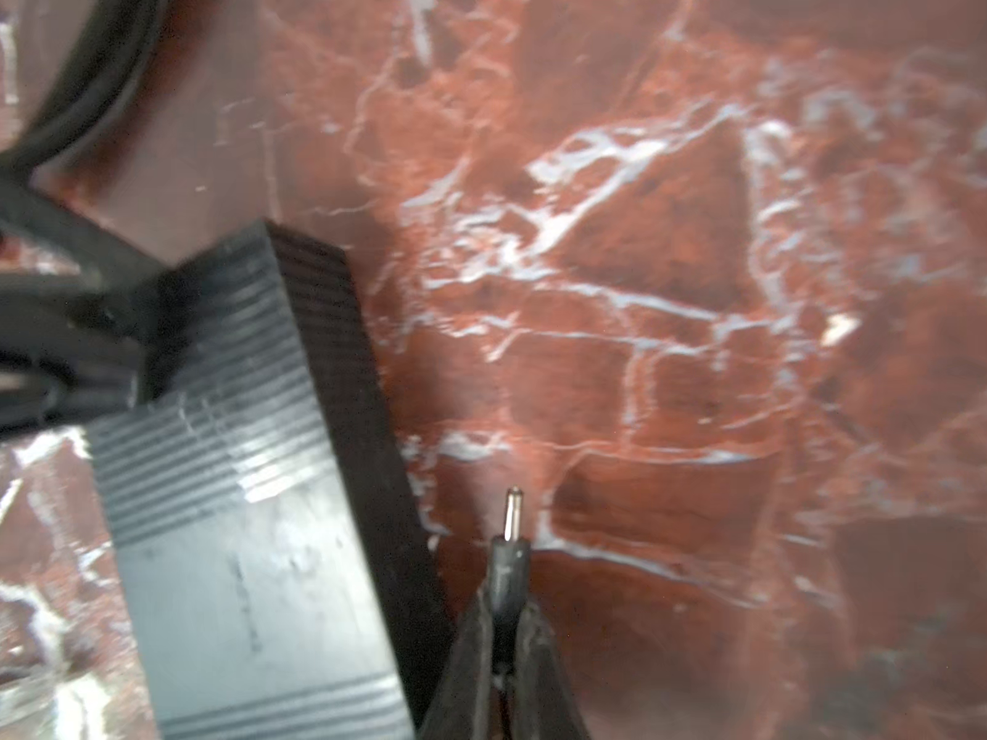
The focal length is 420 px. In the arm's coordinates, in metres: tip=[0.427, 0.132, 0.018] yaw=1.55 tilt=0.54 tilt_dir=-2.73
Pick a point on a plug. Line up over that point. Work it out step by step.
Plug: at (509, 551)
Spot straight below the gripper: (501, 593)
Gap right in the picture ≈ 0.007 m
Gap up in the picture ≈ 0.017 m
Picture right, in the arm's axes = (cos(yaw), sin(yaw)) = (cos(1.55), sin(1.55)) = (0.021, 1.000)
Picture up, in the arm's axes = (-sin(yaw), cos(yaw)) = (-1.000, 0.021)
Move = gap right × picture right + gap up × picture up = 0.007 × (0.021, 1.000) + 0.017 × (-1.000, 0.021) = (-0.017, 0.007) m
New position = tip + move = (0.427, 0.132) + (-0.017, 0.007) = (0.410, 0.139) m
Distance to move = √((-0.017)² + 0.007²) = 0.018 m
Lined up before the move (within 0.02 m)? 0.018 < 0.02, so yes
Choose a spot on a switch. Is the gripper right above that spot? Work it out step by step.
Switch: at (254, 513)
Spot straight below the gripper: (501, 593)
Gap right in the picture ≈ -0.045 m
Gap up in the picture ≈ 0.023 m
Picture right, in the arm's axes = (cos(yaw), sin(yaw)) = (cos(1.55), sin(1.55)) = (0.021, 1.000)
Picture up, in the arm's axes = (-sin(yaw), cos(yaw)) = (-1.000, 0.021)
Move = gap right × picture right + gap up × picture up = -0.045 × (0.021, 1.000) + 0.023 × (-1.000, 0.021) = (-0.024, -0.045) m
New position = tip + move = (0.427, 0.132) + (-0.024, -0.045) = (0.403, 0.087) m
Distance to move = √((-0.024)² + (-0.045)²) = 0.051 m
Lined up (within 0.02 m)? 0.051 ≥ 0.02, so no
